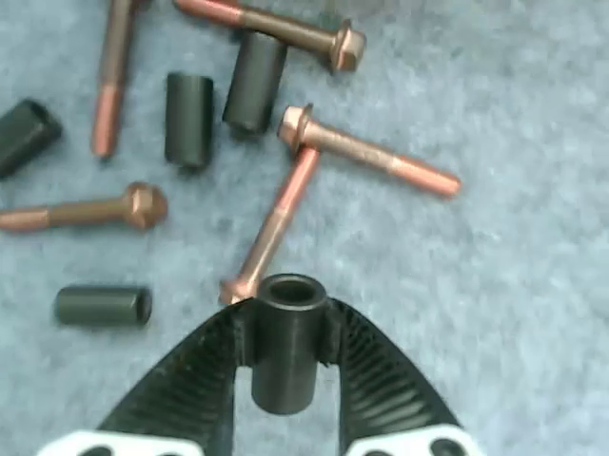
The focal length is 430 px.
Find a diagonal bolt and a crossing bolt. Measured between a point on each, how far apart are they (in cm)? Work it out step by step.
Diagonal bolt: pixel (271, 222), depth ≈ 17.2 cm
Crossing bolt: pixel (372, 151), depth ≈ 16.7 cm
Offset across the image ≈ 4.8 cm
Depth offset = 17.2 − 16.7 = 0.5 cm
Straight-line distance = √(offset across the image² + depth offset²) = √(4.8² + 0.5²) = 4.8 cm
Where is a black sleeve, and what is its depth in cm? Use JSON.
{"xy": [283, 347], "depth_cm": 11.4}
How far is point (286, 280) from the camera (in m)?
0.123
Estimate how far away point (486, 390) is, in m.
0.187
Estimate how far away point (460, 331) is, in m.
0.183
